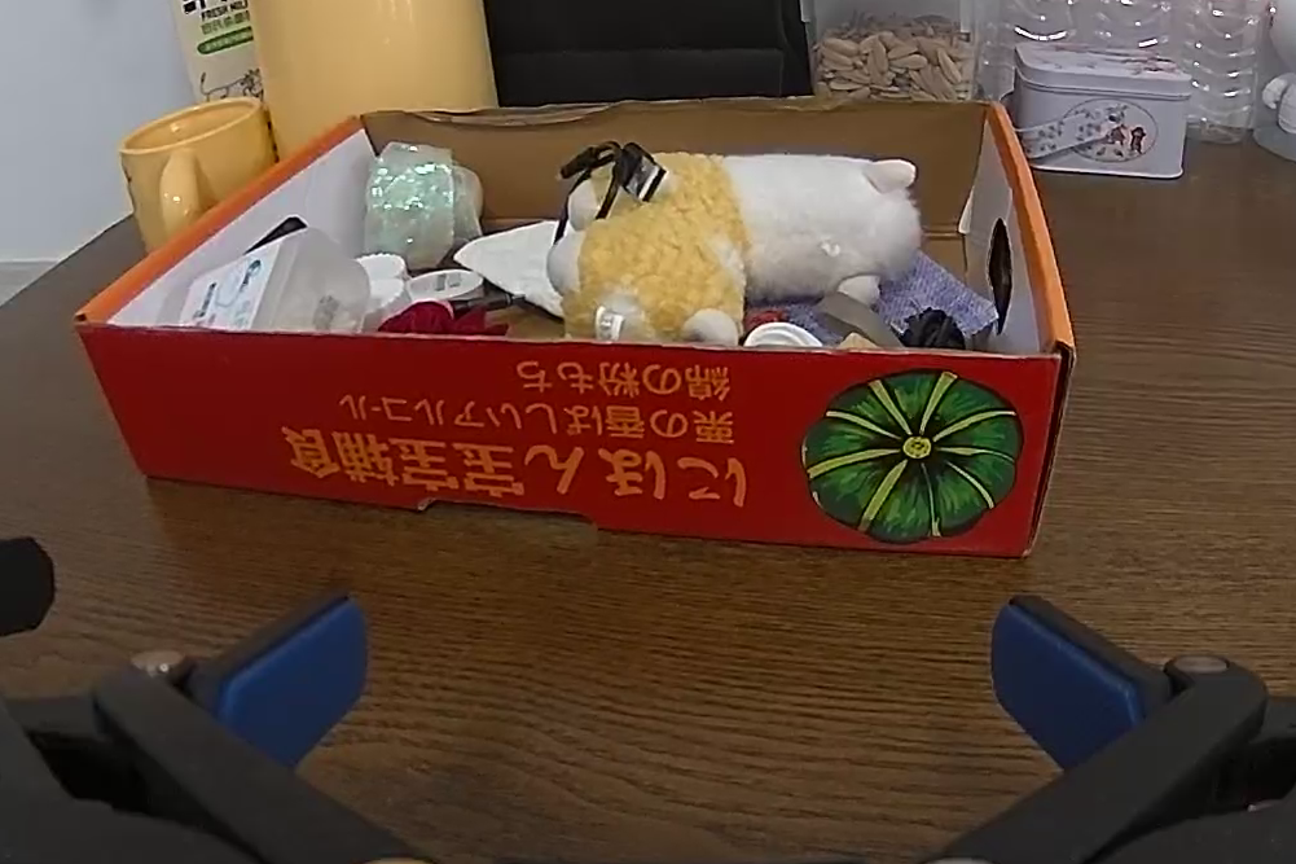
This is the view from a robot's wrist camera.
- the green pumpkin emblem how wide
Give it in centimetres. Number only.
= 5.9
